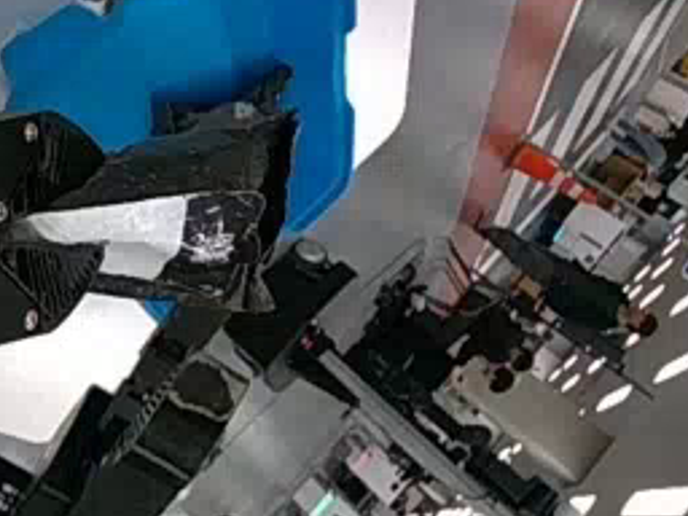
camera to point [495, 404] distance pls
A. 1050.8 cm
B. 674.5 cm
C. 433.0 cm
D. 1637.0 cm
B
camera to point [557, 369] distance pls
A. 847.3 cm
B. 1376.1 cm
A
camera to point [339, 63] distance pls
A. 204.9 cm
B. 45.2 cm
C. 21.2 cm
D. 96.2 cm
B
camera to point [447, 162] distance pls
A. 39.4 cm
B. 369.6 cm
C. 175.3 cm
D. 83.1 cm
B
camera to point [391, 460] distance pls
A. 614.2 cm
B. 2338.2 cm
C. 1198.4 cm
A
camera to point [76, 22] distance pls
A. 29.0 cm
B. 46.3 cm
A
